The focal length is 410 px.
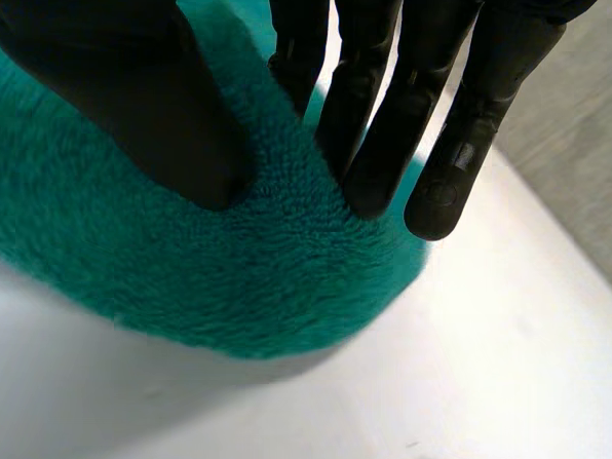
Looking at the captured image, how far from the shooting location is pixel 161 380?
131 millimetres

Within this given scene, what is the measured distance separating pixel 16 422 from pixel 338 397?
108 millimetres

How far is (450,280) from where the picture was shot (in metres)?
0.269

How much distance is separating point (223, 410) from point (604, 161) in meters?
0.621

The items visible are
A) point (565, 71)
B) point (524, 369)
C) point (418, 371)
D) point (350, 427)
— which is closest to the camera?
point (350, 427)

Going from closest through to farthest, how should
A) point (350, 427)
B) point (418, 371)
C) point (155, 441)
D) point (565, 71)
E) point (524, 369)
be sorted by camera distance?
1. point (155, 441)
2. point (350, 427)
3. point (418, 371)
4. point (524, 369)
5. point (565, 71)

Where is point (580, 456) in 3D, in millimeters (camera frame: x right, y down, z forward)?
(161, 133, 234)

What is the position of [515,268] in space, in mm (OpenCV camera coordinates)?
(181, 34, 347)

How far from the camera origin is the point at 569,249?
48.5cm

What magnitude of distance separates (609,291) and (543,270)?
6.79 inches

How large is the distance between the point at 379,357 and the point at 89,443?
0.123 metres

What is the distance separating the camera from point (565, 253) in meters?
0.466

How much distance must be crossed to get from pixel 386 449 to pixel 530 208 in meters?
0.417

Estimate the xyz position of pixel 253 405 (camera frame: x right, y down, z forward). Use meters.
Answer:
(-0.019, 0.062, 0.143)

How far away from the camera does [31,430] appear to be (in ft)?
0.353

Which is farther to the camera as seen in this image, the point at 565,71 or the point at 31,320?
the point at 565,71

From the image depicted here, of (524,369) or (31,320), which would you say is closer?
(31,320)

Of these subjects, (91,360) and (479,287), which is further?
(479,287)

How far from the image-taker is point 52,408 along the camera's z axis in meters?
0.113

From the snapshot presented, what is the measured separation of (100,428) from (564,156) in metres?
0.659

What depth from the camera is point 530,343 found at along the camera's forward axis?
0.923 ft

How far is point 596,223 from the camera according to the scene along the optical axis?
0.559 meters

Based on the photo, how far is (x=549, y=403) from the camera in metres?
0.250
